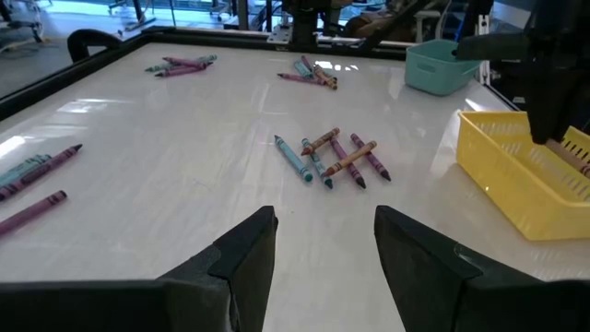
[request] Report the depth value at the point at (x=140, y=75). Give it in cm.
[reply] 54.7
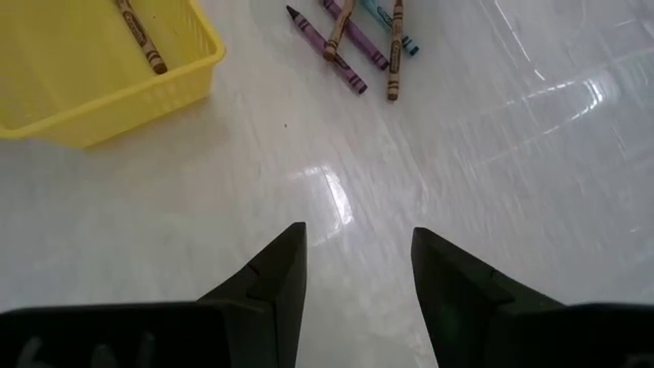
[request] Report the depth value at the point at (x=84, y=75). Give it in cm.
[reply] 22.1
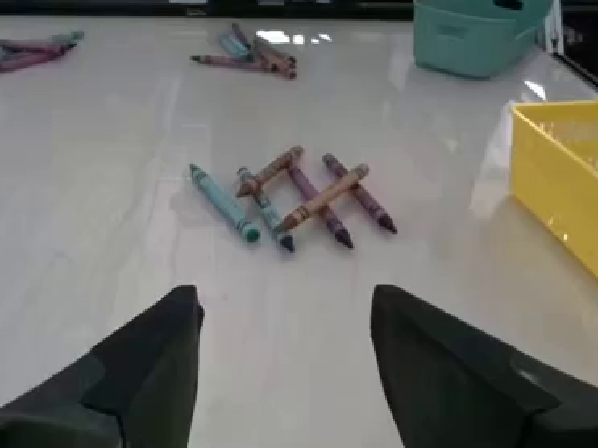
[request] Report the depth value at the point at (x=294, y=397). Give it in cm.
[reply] 23.8
